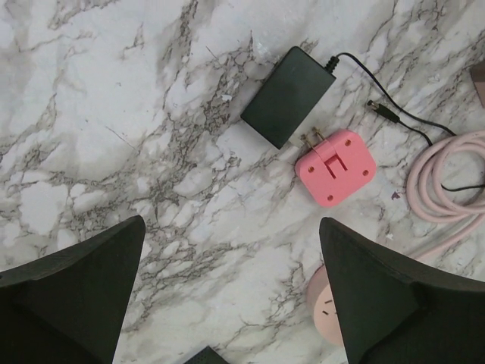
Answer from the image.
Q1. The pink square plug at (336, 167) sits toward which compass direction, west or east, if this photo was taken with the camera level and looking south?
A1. West

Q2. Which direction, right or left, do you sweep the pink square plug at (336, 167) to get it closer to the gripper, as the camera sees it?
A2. Left

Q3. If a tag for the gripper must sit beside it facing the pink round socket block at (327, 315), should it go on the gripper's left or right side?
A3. Right

